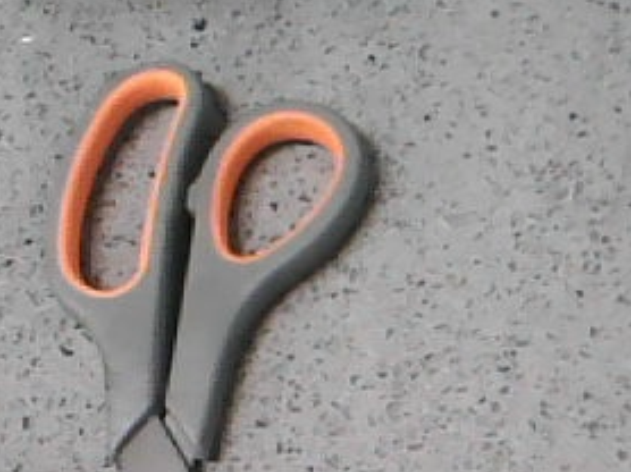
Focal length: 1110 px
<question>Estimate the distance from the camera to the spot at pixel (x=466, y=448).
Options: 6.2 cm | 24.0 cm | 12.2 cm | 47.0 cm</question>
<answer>24.0 cm</answer>
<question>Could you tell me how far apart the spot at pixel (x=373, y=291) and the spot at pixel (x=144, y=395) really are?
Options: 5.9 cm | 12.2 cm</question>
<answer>5.9 cm</answer>
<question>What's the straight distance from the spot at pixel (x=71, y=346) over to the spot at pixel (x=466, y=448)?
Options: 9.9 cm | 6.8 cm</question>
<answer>9.9 cm</answer>
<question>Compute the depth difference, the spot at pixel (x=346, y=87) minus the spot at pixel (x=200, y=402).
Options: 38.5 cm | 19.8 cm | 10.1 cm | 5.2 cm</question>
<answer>5.2 cm</answer>
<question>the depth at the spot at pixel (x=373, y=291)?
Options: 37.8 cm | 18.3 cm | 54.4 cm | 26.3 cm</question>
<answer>26.3 cm</answer>
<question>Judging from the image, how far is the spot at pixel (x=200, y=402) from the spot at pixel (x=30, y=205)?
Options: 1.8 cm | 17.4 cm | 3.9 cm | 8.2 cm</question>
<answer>8.2 cm</answer>
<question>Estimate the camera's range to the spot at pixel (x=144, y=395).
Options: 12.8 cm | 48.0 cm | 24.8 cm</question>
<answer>24.8 cm</answer>
